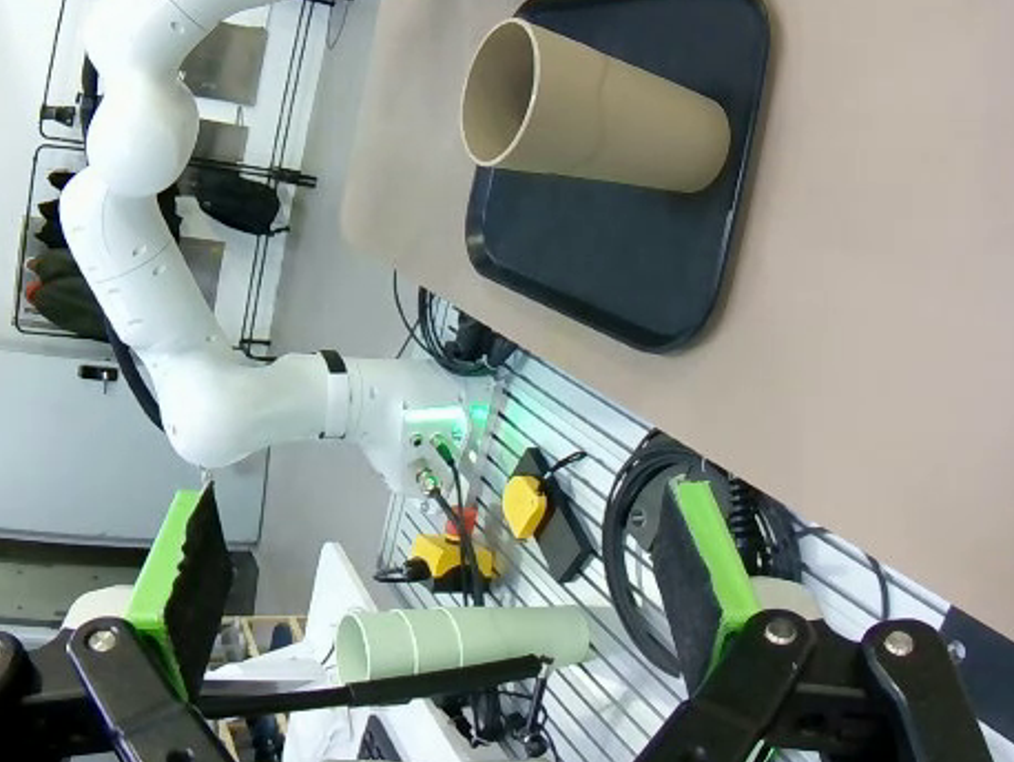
- From this photo, how wide is the cup? No need to be exact.
- roughly 7 cm
- For the tray and the cup, which is farther from the camera?
- the tray
- Now find how far the table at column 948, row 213 is from the tray at column 649, row 280. No need to be exact.
- roughly 23 cm
